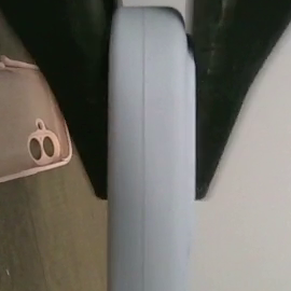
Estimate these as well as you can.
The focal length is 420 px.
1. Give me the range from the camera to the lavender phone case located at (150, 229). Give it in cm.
~5.9 centimeters
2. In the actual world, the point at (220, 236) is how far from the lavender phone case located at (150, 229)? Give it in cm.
~47.8 centimeters
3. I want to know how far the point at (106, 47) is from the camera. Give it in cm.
~6.6 centimeters
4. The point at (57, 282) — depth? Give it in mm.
~312 millimeters
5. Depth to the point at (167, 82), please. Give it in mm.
~64 millimeters
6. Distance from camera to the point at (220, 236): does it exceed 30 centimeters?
yes
